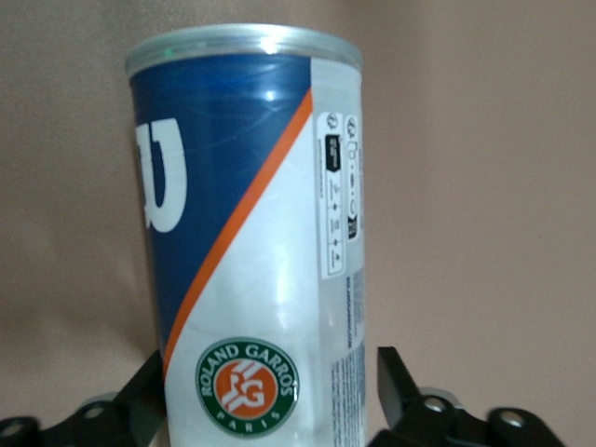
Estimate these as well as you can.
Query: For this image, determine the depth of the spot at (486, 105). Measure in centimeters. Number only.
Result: 20.5
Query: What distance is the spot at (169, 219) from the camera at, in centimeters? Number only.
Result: 10.6
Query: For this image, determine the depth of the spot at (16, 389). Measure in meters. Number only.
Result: 0.141
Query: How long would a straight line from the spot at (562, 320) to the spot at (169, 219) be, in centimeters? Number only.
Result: 27.9
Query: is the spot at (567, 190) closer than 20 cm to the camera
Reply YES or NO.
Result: NO
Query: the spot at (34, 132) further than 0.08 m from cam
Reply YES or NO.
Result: YES
